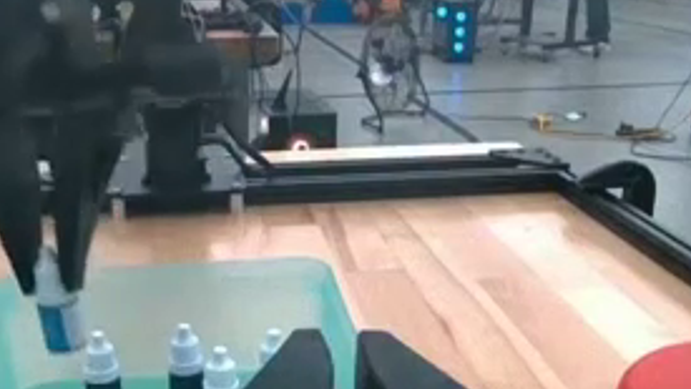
### Tell me if the tiny food coloring bottle at pixel (56,319) is farther away than the point at (237,149).
A. No
B. Yes
A

### Tell me if the point at (579,325) is farther away than the point at (451,164).
A. Yes
B. No
B

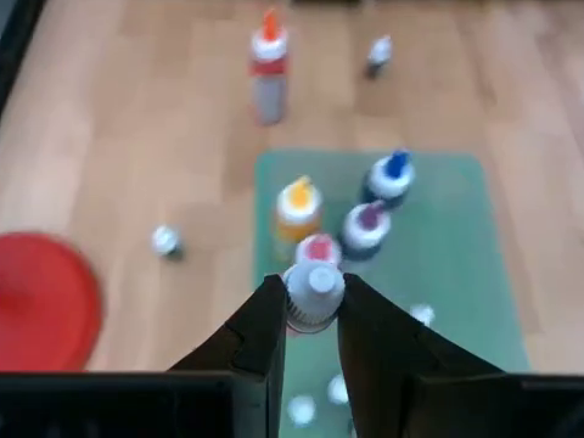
### Tell me if the white-capped bottle at pixel (313,292) is farther away than the point at (77,175).
A. No
B. Yes
A

### Tell me if the point at (250,237) is farther away than the point at (447,90).
A. No
B. Yes
A

